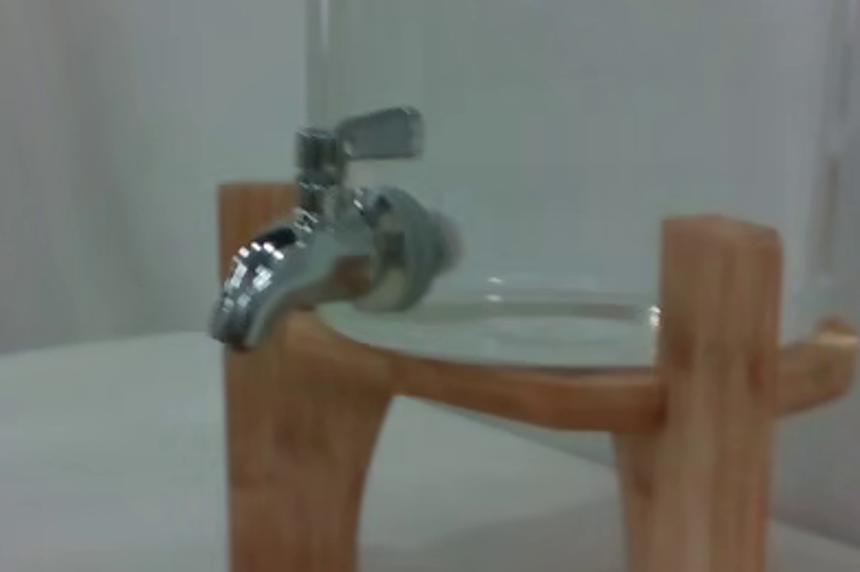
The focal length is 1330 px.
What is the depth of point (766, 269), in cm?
30.2
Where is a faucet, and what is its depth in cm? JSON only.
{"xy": [370, 249], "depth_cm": 34.9}
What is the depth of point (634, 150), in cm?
33.7
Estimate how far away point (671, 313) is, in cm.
32.7
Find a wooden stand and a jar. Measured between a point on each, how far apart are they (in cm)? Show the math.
Wooden stand: pixel (691, 421), depth ≈ 32.2 cm
Jar: pixel (610, 14), depth ≈ 32.9 cm
Offset in the image plane ≈ 10.1 cm
Depth offset = 32.9 - 32.2 = 0.7 cm
Total distance = sqrt(offset in the image plane^2 + depth offset^2) = sqrt(10.1^2 + 0.7^2) = 10.1 cm
